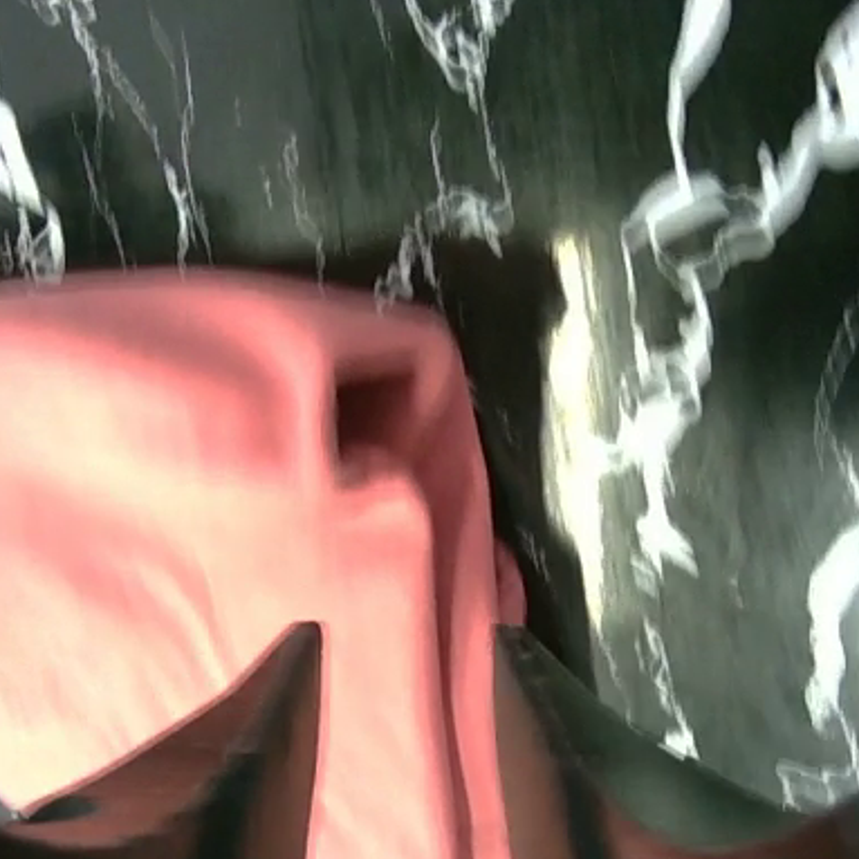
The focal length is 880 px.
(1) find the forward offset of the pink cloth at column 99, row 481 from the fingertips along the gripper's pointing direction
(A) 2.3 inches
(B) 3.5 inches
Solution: (B) 3.5 inches
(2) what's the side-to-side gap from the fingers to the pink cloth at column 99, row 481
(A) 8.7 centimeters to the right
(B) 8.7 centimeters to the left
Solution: (B) 8.7 centimeters to the left
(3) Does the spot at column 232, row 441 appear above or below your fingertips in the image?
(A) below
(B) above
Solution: (B) above
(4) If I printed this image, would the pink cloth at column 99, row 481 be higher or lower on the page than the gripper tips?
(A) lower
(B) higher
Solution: (B) higher
